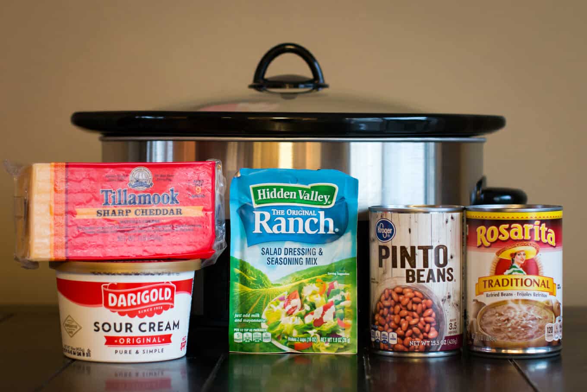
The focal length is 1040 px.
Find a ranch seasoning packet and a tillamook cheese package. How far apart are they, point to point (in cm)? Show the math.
Ranch seasoning packet: at (293, 262), depth ≈ 80.8 cm
Tillamook cheese package: at (118, 210), depth ≈ 76.5 cm
Offset across the image ≈ 13.5 cm
Depth offset = 80.8 − 76.5 = 4.3 cm
Total distance = √(offset across the image² + depth offset²) = √(13.5² + 4.3²) = 14.2 cm
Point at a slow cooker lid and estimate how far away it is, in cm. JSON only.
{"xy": [288, 114], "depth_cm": 82.7}
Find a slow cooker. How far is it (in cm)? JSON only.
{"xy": [311, 142], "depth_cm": 84.1}
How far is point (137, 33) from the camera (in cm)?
111.4
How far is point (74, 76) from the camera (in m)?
1.116
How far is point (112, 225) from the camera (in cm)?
76.1
